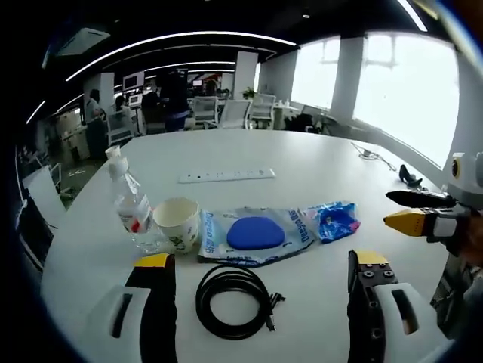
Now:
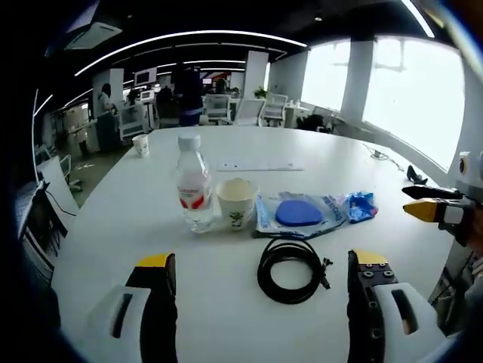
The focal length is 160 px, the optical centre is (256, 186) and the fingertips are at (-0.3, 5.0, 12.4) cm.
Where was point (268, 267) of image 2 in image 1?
[207, 297]
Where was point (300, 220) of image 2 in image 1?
[256, 242]
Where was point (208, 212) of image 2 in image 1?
[151, 234]
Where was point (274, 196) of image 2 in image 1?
[229, 212]
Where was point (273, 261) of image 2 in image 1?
[214, 291]
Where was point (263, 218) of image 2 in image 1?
[211, 241]
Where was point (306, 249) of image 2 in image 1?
[252, 281]
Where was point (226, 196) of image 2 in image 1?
[160, 220]
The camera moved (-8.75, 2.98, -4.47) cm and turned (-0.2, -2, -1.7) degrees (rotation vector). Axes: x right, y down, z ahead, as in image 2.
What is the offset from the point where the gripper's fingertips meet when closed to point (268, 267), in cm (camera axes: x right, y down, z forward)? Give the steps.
Match in image 1: (207, 297)
Lens distortion: too large to triangulate
Depth ≈ 23.1 cm
Right of the camera ≈ 1.9 cm
Down from the camera ≈ 12.8 cm
From the fingertips = (right, down, depth) - fingertips = (1.9, 12.8, 23.1) - (-0.3, 5.0, 12.4) = (2.2, 7.8, 10.7) cm
Is that point where the fingertips would close? no
